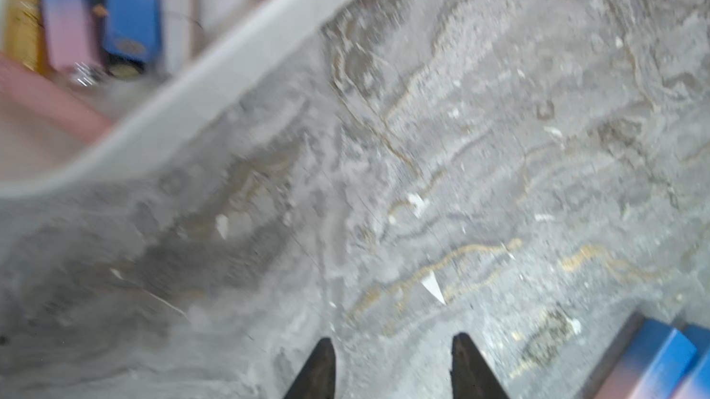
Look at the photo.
Aligning the claw with the storage box at <259, 33> in the end effector's frame takes 56 millimeters to the left and 74 millimeters up.
The fingertips would draw level with the storage box at <259, 33> after a forward move of 82 millimeters.
